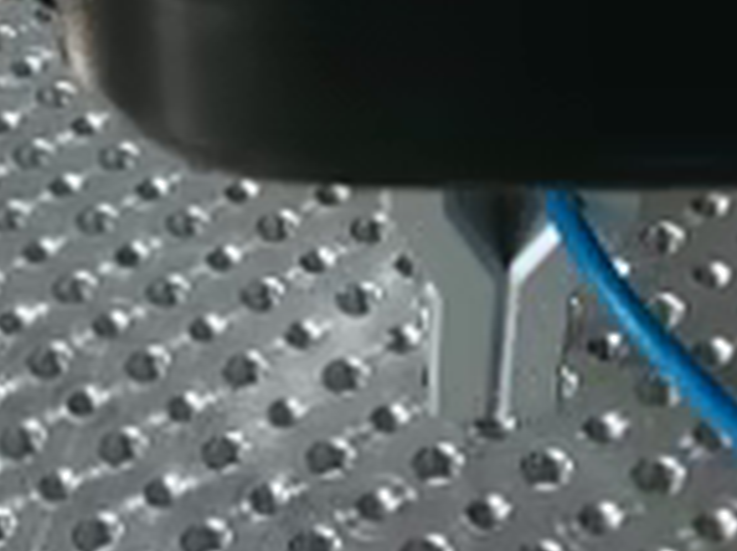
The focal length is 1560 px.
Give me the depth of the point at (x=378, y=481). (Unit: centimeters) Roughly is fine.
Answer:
28 centimeters
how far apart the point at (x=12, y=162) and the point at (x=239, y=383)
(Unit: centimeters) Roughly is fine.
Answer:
8 centimeters
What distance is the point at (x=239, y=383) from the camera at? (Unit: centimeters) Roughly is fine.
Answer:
31 centimeters
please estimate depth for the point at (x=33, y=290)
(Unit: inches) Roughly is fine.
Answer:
13 inches
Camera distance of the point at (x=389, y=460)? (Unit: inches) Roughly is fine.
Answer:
11 inches
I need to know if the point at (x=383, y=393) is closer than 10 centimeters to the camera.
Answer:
Nope
